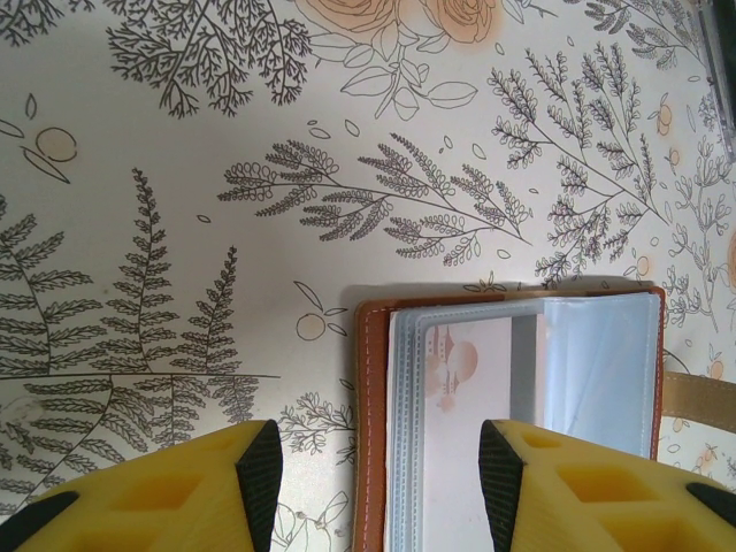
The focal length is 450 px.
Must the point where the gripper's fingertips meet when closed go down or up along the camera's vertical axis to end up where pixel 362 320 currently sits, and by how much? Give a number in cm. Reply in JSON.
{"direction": "up", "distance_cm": 2.2}

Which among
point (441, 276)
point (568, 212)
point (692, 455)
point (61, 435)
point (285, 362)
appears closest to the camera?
point (61, 435)

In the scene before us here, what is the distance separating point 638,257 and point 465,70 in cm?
12.0

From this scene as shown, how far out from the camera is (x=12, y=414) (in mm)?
96

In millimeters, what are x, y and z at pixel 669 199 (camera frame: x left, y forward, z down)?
(-141, 209, -36)

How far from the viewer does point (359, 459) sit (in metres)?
0.13

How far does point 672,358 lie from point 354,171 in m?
0.19

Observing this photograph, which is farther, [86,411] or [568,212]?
[568,212]

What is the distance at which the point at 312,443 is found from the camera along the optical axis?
0.13 meters

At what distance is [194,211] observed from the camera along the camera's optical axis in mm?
111

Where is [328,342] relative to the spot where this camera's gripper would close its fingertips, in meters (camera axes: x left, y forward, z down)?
(0.014, 0.037, -0.015)

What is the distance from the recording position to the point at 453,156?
14.7cm

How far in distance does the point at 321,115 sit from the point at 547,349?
0.364 feet

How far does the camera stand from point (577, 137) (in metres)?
0.18

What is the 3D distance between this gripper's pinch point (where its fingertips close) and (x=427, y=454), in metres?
0.05

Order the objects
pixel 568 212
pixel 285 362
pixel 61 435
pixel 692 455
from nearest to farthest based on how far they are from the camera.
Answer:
1. pixel 61 435
2. pixel 285 362
3. pixel 568 212
4. pixel 692 455

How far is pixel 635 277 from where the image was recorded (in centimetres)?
20.0

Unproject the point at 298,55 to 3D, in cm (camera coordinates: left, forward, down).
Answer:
(2.0, 12.0, -6.0)

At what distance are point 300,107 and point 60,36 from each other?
55 mm

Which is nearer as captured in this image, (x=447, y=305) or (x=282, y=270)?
(x=282, y=270)

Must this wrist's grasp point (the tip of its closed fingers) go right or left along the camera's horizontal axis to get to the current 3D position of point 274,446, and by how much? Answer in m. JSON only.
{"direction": "left", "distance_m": 0.021}

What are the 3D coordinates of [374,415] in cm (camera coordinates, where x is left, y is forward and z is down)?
(-0.1, 13.0, 4.0)

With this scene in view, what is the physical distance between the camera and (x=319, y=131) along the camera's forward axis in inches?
4.91

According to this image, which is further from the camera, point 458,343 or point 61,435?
point 458,343

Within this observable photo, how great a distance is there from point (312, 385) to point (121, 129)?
0.08m

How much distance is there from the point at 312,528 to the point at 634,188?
0.19m

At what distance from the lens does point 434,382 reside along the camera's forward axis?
135 millimetres
